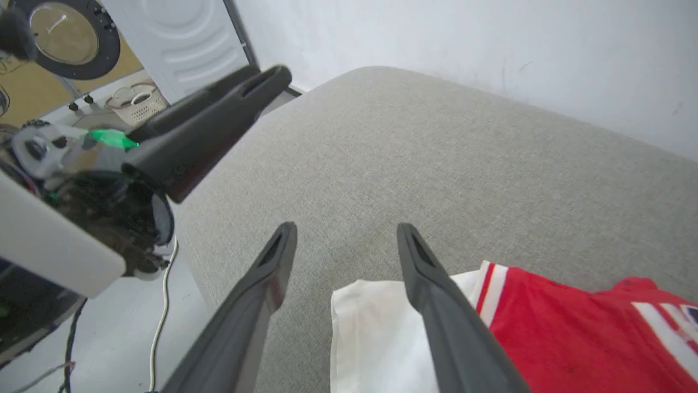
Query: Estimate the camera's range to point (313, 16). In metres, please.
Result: around 0.915 m
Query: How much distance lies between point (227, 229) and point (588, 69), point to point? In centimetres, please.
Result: around 58.9 cm
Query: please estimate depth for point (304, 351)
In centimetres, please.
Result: around 22.5 cm
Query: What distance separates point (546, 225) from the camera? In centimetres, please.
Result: around 23.2 cm
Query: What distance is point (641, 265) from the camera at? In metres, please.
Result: around 0.195 m
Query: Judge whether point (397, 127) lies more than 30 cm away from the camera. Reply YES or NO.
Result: YES
